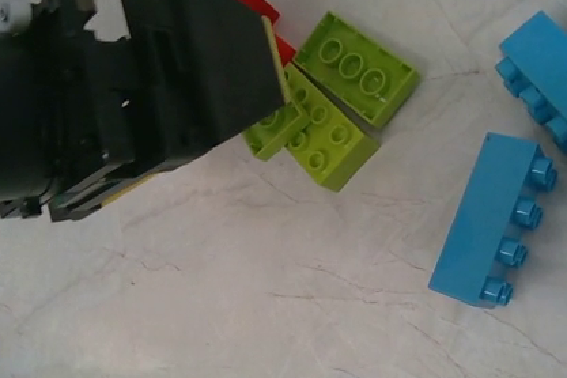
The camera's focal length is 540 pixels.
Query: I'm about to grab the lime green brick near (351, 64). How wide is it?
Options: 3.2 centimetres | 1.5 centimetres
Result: 3.2 centimetres
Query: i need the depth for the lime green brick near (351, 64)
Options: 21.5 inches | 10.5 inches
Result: 10.5 inches
